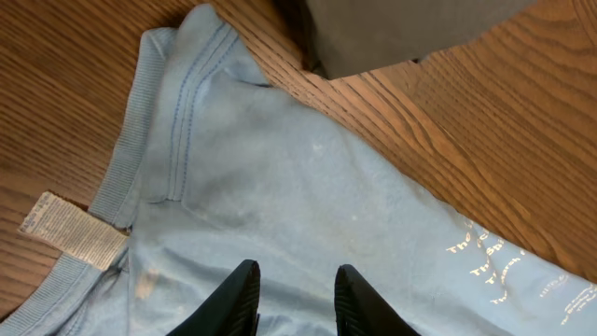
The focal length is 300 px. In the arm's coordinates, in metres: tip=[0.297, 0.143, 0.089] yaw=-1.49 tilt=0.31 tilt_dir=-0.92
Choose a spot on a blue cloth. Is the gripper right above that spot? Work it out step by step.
Blue cloth: at (243, 181)
Where the gripper would land: (257, 179)
Offset right in the image ≈ -0.008 m
Offset up in the image ≈ 0.000 m
Image right, in the arm's axes = (cos(yaw), sin(yaw)) = (cos(-1.49), sin(-1.49)) = (0.081, -0.997)
Image up, in the arm's axes = (-sin(yaw), cos(yaw)) = (0.997, 0.081)
Move = offset right × image right + offset up × image up = -0.008 × (0.081, -0.997) + 0.000 × (0.997, 0.081) = (-0.001, 0.008) m
Goal = tip + move = (0.297, 0.143) + (-0.001, 0.008) = (0.296, 0.151) m
Distance to move = √((-0.001)² + 0.008²) = 0.008 m
Lined up (within 0.02 m)? 0.008 < 0.02, so yes
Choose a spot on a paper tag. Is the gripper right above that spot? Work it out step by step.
Paper tag: at (57, 222)
Where the gripper would land: (257, 179)
Offset right in the image ≈ -0.110 m
Offset up in the image ≈ -0.018 m
Image right, in the arm's axes = (cos(yaw), sin(yaw)) = (cos(-1.49), sin(-1.49)) = (0.081, -0.997)
Image up, in the arm's axes = (-sin(yaw), cos(yaw)) = (0.997, 0.081)
Move = offset right × image right + offset up × image up = -0.110 × (0.081, -0.997) + (-0.018) × (0.997, 0.081) = (-0.027, 0.108) m
Goal = tip + move = (0.297, 0.143) + (-0.027, 0.108) = (0.270, 0.251) m
Distance to move = √((-0.027)² + 0.108²) = 0.111 m
Lined up (within 0.02 m)? 0.111 ≥ 0.02, so no
